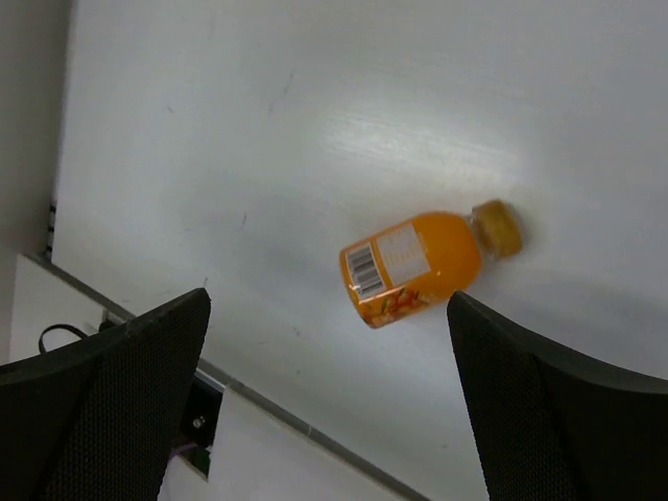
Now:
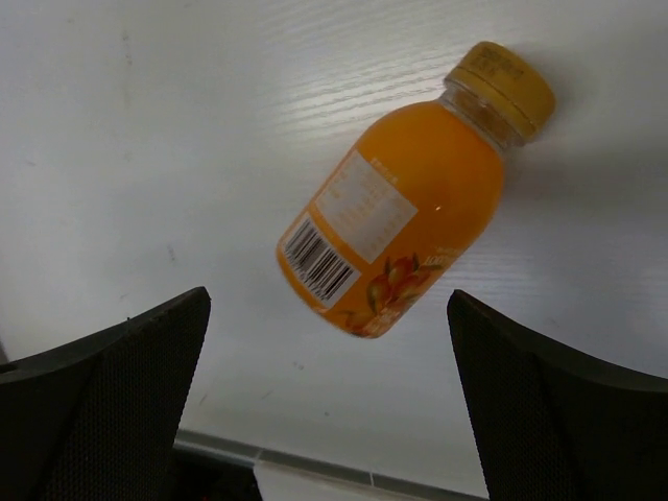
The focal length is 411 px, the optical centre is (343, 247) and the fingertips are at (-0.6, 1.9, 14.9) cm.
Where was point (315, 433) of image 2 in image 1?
[284, 384]
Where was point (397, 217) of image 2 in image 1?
[418, 268]
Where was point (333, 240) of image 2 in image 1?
[379, 265]
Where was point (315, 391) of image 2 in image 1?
[300, 354]
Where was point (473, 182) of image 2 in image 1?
[463, 268]
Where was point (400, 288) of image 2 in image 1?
[401, 305]
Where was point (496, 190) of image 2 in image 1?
[473, 277]
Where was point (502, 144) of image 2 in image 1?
[487, 255]
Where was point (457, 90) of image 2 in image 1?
[476, 218]
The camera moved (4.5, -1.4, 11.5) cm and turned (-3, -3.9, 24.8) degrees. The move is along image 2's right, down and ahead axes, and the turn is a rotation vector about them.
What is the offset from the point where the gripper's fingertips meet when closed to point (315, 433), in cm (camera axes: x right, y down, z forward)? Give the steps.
Same point in image 1: (284, 384)
Lens distortion: small
With the camera's turn undone = (284, 384) rotated by (3, 3.9, -24.8) degrees = (369, 367)
Parallax in y = 367 - 433 = -66 px
Pixels from centre = 367 - 247 = 120 px
Depth = (focal length · move down - pixels from centre · move ahead) / parallax = (411 · (-1.4) - 120 · 11.5) / (-66) = (-575.4 - 1380) / (-66) = -1955.4 / (-66) = 29.6 cm
Right of the camera ≈ -2.0 cm
Down from the camera ≈ 13.6 cm
Offset = (right, down, depth) - fingertips = (-2.0, 13.6, 29.6) - (-0.6, 1.9, 14.9) = (-1.4, 11.7, 14.7) cm
Between the fingers? no
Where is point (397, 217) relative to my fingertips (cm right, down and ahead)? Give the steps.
Same point in image 1: (418, 268)
Lens distortion: small
With the camera's turn undone = (418, 268) rotated by (3, 3.9, -24.8) degrees = (444, 207)
Parallax in x = 444 - 397 = 47 px
Pixels from centre = 444 - 343 = 101 px
Depth = (focal length · move right - pixels from centre · move ahead) / parallax = (411 · 4.5 - 101 · 11.5) / 47 = (1849.5 - 1161.5) / 47 = 688 / 47 = 14.6 cm
Right of the camera = (x - centre x) · depth / focal length = (397 - 343) · 14.6 / 411 = 1.9 cm
Down from the camera = (y - centre y) · depth / focal length = (217 - 247) · 14.6 / 411 = -1.1 cm
Offset = (right, down, depth) - fingertips = (1.9, -1.1, 14.6) - (-0.6, 1.9, 14.9) = (2.5, -3.0, -0.3) cm
Between the fingers? no
